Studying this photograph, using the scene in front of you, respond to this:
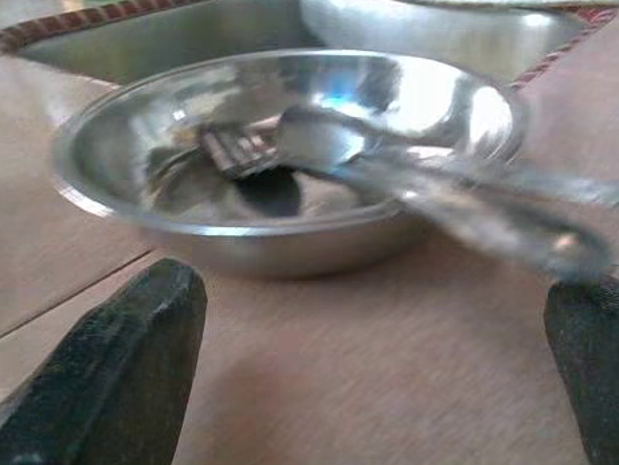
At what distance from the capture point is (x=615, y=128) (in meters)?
0.207

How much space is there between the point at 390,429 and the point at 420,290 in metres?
0.042

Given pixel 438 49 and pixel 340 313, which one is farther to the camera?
pixel 438 49

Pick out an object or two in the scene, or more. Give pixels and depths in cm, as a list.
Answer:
- handles (504, 211): 9.2 cm
- bowl (275, 145): 19.6 cm

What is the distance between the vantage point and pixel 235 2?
592 millimetres

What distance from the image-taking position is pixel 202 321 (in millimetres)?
98

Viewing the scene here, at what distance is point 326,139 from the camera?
0.195 metres

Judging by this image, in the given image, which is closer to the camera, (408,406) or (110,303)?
(110,303)

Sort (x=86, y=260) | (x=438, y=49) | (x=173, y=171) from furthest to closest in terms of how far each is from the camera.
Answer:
(x=438, y=49), (x=173, y=171), (x=86, y=260)

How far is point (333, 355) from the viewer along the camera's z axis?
0.115m

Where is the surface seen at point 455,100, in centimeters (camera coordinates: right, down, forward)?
(5.0, -4.5, 18.4)

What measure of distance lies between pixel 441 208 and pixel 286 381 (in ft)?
0.153

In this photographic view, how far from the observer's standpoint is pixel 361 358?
114mm

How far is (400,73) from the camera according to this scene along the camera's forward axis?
8.28 inches

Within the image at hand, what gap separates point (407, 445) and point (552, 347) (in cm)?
3.4

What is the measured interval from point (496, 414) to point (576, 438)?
0.047 feet

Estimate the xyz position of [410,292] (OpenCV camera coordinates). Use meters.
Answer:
(0.025, 0.015, 0.131)

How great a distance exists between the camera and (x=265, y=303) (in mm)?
133
